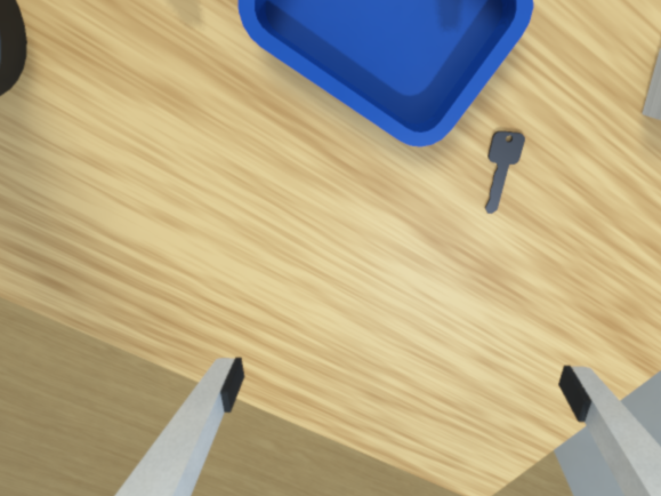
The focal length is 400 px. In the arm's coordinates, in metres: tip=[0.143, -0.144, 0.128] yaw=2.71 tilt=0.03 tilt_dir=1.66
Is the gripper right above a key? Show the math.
Key: at (502, 160)
Spot straight below the gripper: (385, 203)
Error right in the image ~ 0.069 m
Error up in the image ~ 0.030 m
Image right, in the arm's axes = (cos(yaw), sin(yaw)) = (cos(2.71), sin(2.71)) = (-0.908, 0.418)
Image up, in the arm's axes = (-sin(yaw), cos(yaw)) = (-0.418, -0.908)
Move = error right * image right + error up * image up = 0.069 * (-0.908, 0.418) + 0.030 * (-0.418, -0.908) = (-0.075, 0.002) m
Target = tip + move = (0.143, -0.144) + (-0.075, 0.002) = (0.068, -0.142) m
Distance to move = sqrt((-0.075)**2 + 0.002**2) = 0.075 m
Lined up (within 0.02 m)? 0.075 >= 0.02, so no
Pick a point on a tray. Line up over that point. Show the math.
Tray: at (388, 17)
Spot straight below the gripper: (385, 203)
Error right in the image ~ -0.001 m
Error up in the image ~ 0.104 m
Image right, in the arm's axes = (cos(yaw), sin(yaw)) = (cos(2.71), sin(2.71)) = (-0.908, 0.418)
Image up, in the arm's axes = (-sin(yaw), cos(yaw)) = (-0.418, -0.908)
Move = error right * image right + error up * image up = -0.001 * (-0.908, 0.418) + 0.104 * (-0.418, -0.908) = (-0.043, -0.095) m
Target = tip + move = (0.143, -0.144) + (-0.043, -0.095) = (0.100, -0.239) m
Distance to move = sqrt((-0.043)**2 + (-0.095)**2) = 0.104 m
Lined up to begin with (within 0.02 m)? 0.104 >= 0.02, so no
